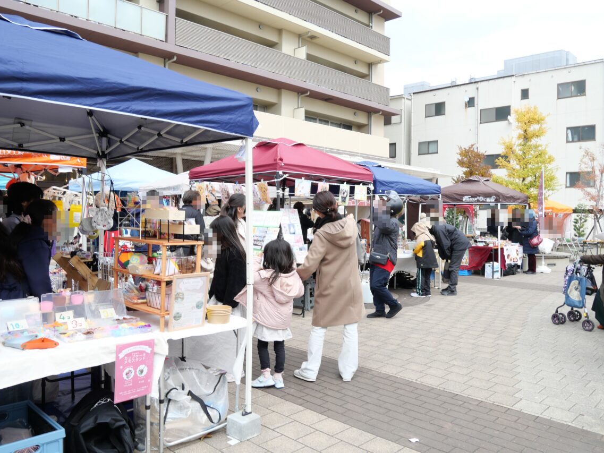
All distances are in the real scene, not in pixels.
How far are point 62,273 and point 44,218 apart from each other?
2.29 meters

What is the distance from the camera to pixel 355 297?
16.5 feet

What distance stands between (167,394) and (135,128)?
2.61 meters

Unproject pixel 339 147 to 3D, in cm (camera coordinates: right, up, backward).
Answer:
(178, 375, -2266)

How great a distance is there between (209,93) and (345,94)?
2094cm

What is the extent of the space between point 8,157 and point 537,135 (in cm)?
2598

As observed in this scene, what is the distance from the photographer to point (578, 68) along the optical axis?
2885cm

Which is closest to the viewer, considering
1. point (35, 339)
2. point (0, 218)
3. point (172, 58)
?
point (35, 339)

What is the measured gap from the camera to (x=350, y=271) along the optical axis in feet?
16.5

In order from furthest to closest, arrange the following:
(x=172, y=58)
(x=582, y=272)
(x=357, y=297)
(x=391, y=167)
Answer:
(x=391, y=167), (x=172, y=58), (x=582, y=272), (x=357, y=297)

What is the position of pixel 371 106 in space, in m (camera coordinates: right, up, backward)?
(3.63, 6.31, -24.92)

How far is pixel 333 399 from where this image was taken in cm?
459

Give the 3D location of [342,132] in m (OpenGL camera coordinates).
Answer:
(1.94, 4.51, -22.77)

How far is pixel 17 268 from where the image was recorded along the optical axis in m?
3.57

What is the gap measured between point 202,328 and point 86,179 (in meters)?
2.85

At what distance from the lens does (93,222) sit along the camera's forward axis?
16.1 ft

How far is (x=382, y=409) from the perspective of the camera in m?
4.35

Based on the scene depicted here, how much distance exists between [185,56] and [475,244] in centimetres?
1193

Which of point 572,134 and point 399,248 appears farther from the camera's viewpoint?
point 572,134

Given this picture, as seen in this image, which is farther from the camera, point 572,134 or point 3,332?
point 572,134

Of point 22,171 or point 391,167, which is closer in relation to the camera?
point 22,171

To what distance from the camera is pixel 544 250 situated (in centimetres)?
1444

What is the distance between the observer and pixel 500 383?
5046 millimetres
